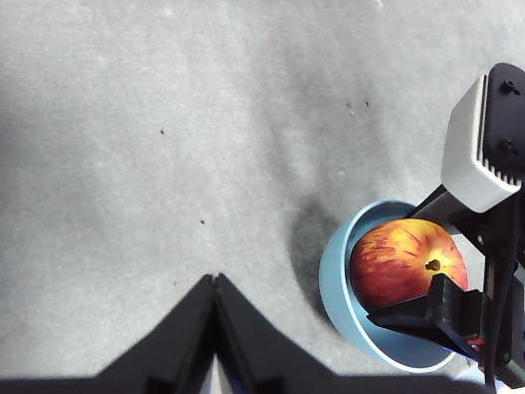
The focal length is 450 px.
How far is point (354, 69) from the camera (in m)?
0.44
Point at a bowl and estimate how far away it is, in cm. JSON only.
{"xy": [408, 353], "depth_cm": 32.4}
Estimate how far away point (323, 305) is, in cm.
35.1
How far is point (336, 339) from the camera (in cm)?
34.7
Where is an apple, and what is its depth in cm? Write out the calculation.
Location: (397, 256)
Edges: (395, 220), (413, 297)
Apparent size = √((413 - 395)² + (297 - 220)²) = 79 px
Physical size ≈ 5.1 cm
Depth = focal length × physical size / apparent size = 450 × 5.1 / 79 = 29.1 cm
